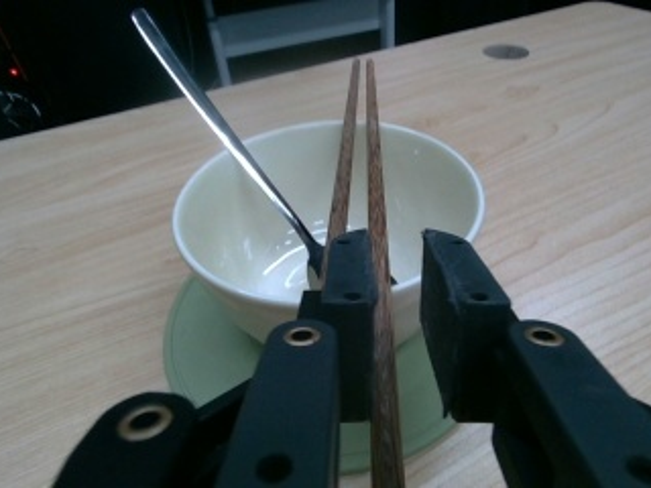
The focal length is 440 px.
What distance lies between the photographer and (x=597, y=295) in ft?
0.689

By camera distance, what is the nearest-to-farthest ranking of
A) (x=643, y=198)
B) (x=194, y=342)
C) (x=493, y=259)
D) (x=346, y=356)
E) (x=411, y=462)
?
(x=346, y=356) → (x=411, y=462) → (x=194, y=342) → (x=493, y=259) → (x=643, y=198)

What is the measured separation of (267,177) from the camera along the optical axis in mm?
221

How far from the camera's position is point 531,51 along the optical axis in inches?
18.37

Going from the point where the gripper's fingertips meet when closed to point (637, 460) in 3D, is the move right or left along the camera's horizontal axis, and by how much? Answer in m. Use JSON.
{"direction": "right", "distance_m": 0.017}

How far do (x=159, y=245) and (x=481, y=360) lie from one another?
231 millimetres

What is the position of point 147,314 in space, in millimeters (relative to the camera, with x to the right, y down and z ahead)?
(-89, 35, 228)

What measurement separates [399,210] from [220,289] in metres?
0.109

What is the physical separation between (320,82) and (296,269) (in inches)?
10.90

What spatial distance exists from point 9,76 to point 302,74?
1426 millimetres

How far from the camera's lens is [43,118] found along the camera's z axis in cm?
141.7

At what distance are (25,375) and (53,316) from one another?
0.113ft

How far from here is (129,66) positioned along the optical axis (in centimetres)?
161.9

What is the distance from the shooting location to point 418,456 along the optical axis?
0.533 ft

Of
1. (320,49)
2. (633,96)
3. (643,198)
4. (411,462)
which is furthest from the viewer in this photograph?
(320,49)

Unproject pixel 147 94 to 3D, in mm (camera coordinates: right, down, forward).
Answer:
(-659, -557, 1679)

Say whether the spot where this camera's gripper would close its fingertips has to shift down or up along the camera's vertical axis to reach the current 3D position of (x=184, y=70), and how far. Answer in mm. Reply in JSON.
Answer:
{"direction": "up", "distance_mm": 87}

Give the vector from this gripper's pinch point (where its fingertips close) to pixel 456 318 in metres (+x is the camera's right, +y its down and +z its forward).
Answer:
(0.006, 0.005, -0.038)

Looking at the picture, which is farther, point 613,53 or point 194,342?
point 613,53

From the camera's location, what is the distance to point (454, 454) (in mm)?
162

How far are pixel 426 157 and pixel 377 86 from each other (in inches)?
9.78

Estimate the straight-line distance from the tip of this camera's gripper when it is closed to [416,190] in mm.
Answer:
105

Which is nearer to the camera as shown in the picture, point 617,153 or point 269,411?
point 269,411

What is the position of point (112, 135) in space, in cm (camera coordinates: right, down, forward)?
(-18.0, -9.2, 38.4)

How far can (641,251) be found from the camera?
23.0cm

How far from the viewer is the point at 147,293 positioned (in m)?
0.239
